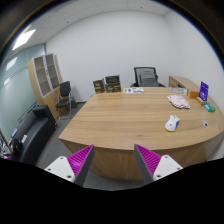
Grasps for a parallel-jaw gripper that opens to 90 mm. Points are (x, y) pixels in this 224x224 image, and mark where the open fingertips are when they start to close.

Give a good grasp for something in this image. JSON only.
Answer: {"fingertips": [[166, 120], [178, 127]]}

